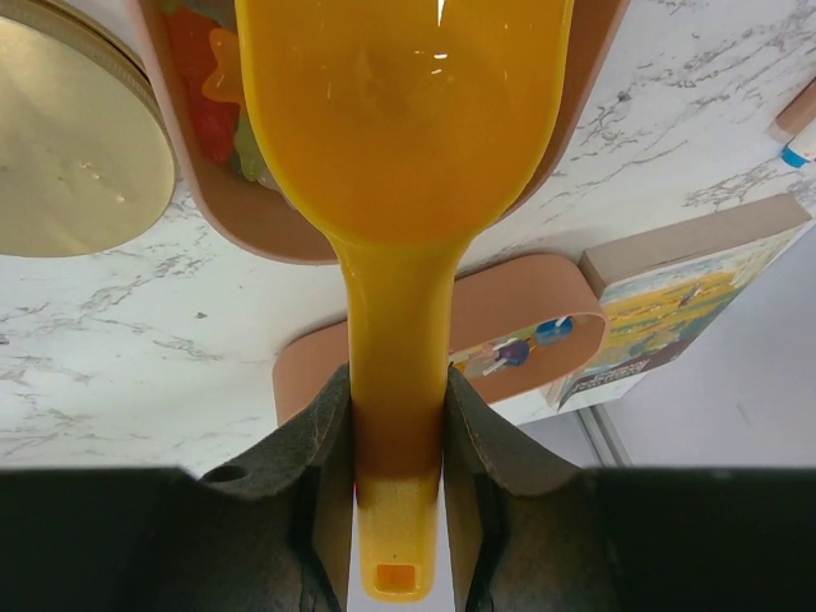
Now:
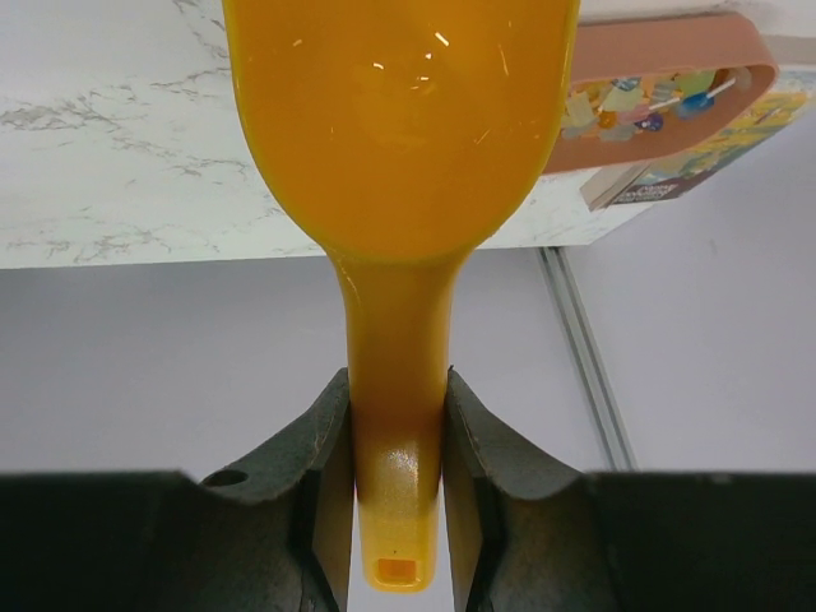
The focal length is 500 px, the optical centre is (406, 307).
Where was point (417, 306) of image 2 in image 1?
moved
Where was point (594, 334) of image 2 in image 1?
hidden
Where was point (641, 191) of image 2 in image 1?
[602, 377]
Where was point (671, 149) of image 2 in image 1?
[557, 373]
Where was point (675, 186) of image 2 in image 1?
[646, 361]
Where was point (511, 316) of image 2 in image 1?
hidden
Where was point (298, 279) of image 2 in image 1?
hidden
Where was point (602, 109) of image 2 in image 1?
hidden
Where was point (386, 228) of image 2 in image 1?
moved
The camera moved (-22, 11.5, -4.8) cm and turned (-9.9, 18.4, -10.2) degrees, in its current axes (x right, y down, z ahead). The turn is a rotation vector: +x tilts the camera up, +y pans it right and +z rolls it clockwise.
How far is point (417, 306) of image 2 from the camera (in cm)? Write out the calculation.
Match in image 1: it moved, so can't triangulate
Depth by eye: about 10.4 cm
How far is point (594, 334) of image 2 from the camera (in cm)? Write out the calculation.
Match in image 1: hidden, so can't triangulate
Depth by eye: about 71.6 cm
